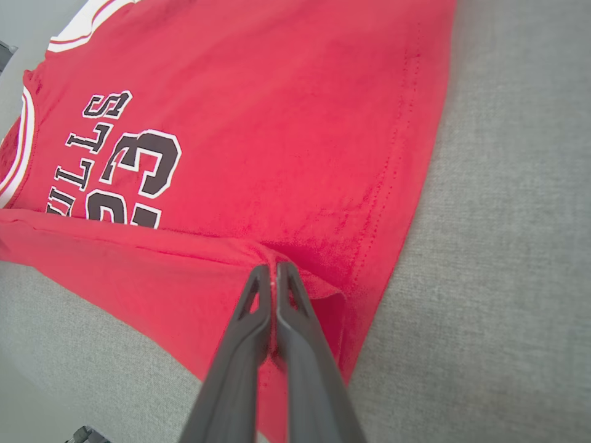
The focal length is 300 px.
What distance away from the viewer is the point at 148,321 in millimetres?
167

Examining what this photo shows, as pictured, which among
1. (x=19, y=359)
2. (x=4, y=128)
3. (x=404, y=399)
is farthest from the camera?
(x=4, y=128)

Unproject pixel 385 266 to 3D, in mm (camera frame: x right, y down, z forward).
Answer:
(36, 18, 124)

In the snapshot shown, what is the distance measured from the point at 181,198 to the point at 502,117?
15.6 centimetres

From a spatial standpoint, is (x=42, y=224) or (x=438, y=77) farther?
(x=42, y=224)

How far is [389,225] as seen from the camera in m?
0.127

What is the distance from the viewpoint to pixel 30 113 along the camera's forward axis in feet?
0.954

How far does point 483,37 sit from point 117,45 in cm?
26.9

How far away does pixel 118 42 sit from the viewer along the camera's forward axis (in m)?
0.255

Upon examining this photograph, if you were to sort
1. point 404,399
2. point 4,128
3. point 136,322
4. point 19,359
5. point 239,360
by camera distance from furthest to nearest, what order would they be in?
point 4,128 → point 19,359 → point 136,322 → point 404,399 → point 239,360

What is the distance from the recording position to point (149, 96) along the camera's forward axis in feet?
0.701

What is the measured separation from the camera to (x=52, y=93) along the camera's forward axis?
0.288 metres

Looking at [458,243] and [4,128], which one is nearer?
[458,243]

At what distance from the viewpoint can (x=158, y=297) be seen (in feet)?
0.525

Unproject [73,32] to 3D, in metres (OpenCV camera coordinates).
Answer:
(-0.228, -0.195, 0.300)

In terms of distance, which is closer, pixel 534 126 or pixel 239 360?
pixel 239 360

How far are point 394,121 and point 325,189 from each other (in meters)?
0.040

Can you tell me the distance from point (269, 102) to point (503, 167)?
0.110m

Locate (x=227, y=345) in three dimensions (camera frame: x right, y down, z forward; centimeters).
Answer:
(-1.6, 2.8, 6.6)

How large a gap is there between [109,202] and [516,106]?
0.229 meters

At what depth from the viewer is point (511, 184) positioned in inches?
4.57

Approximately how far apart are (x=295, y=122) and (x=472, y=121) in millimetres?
76

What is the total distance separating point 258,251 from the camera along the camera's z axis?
136 mm
